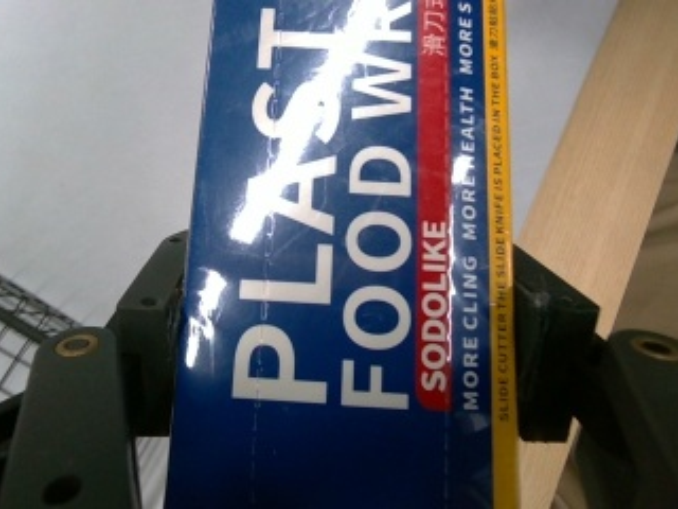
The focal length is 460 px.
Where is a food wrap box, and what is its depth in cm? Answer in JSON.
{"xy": [346, 397], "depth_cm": 7.2}
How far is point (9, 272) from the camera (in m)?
0.215
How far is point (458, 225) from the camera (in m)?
0.078
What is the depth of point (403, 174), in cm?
8.0
